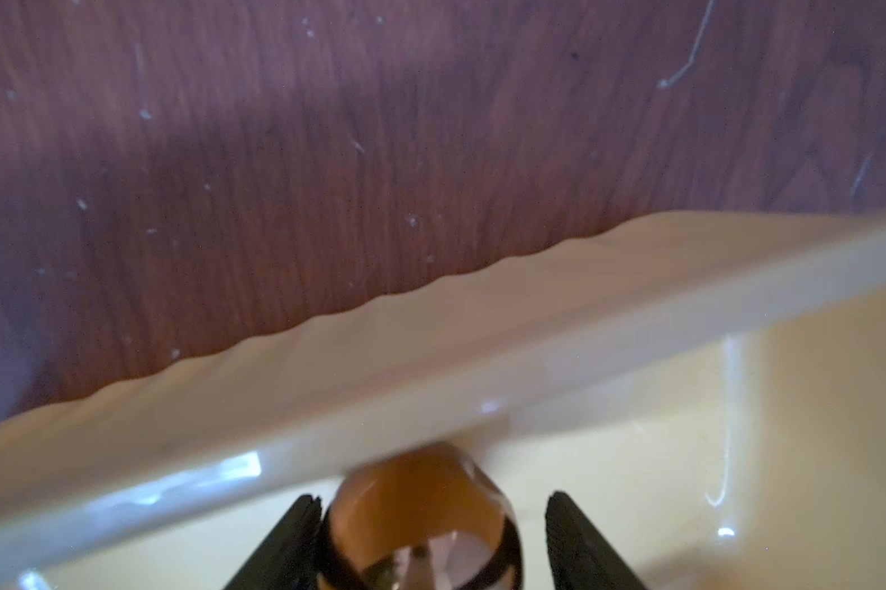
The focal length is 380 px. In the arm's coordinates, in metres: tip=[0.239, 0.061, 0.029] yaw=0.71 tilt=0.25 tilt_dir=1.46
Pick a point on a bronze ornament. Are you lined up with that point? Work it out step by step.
Bronze ornament: at (418, 553)
Where the gripper would land: (438, 518)
Gap right in the image ≈ -0.008 m
Gap up in the image ≈ 0.015 m (measured parallel to the ground, though from here the point appears below the landing spot)
Image right, in the arm's axes = (cos(yaw), sin(yaw)) = (cos(0.71), sin(0.71)) = (0.758, 0.652)
Image up, in the arm's axes = (-sin(yaw), cos(yaw)) = (-0.652, 0.758)
Move = gap right · image right + gap up · image up = -0.008 · (0.758, 0.652) + 0.015 · (-0.652, 0.758) = (-0.016, 0.006) m
Target = tip + move = (0.239, 0.061) + (-0.016, 0.006) = (0.223, 0.067) m
Length of the move = √((-0.016)² + 0.006²) = 0.017 m
Lined up (within 0.02 m)? 0.017 < 0.02, so yes
